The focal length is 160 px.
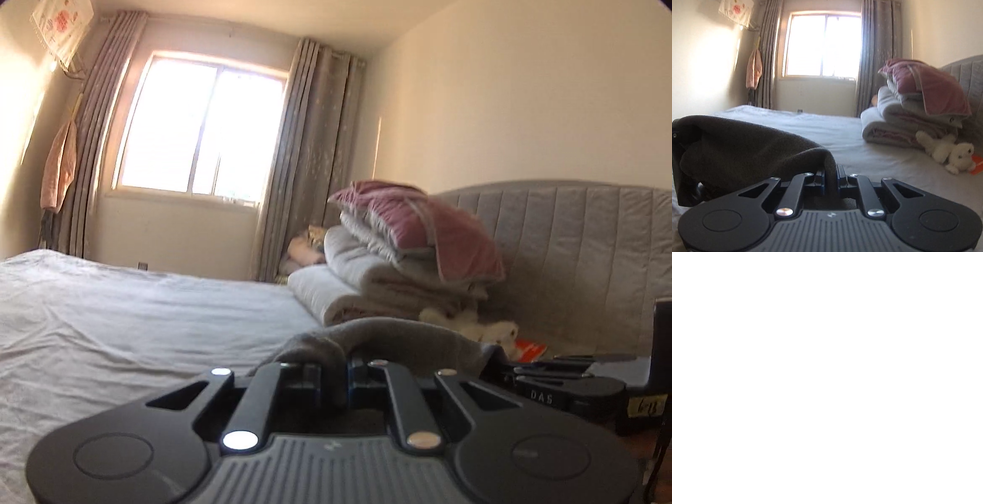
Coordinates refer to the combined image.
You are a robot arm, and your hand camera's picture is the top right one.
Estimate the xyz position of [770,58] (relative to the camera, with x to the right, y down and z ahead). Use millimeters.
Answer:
(-1015, -1203, 2464)

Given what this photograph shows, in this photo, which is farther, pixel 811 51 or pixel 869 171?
pixel 811 51

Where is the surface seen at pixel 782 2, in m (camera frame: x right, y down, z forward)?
(-0.894, -2.416, 2.223)

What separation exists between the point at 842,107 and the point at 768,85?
1.363 metres

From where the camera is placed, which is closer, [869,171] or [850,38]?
[869,171]

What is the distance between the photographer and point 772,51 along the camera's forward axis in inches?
95.88

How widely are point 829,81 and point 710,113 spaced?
78.68 inches

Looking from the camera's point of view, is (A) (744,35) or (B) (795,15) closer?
(A) (744,35)

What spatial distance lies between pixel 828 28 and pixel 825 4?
537mm

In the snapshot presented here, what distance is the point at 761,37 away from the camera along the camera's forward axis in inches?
93.88

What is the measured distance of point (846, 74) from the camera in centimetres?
266.6

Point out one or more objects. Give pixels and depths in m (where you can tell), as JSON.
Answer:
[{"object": "grey-sheeted bed", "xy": [870, 158], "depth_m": 0.616}, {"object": "dark grey fleece garment", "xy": [745, 145]}]

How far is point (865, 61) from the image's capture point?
2.334 metres

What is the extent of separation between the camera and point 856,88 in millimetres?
2426

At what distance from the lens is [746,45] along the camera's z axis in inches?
90.95

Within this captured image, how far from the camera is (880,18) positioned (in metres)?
2.142

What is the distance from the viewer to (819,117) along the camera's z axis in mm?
1470

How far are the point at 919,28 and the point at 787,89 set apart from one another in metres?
2.380
